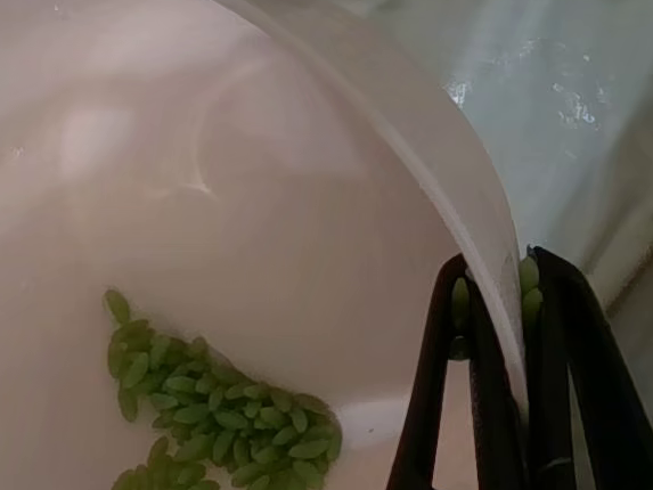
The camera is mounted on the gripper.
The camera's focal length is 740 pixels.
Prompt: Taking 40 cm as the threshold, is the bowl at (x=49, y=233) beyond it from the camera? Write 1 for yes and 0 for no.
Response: 0

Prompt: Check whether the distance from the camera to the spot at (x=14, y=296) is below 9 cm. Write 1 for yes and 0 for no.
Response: 0

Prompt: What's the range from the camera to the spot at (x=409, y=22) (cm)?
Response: Approx. 38.5 cm

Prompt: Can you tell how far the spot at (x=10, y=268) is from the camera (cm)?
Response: Approx. 19.4 cm

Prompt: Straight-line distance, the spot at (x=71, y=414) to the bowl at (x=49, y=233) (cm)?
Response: Approx. 4.7 cm

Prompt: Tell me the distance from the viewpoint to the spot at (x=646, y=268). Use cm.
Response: Approx. 35.3 cm

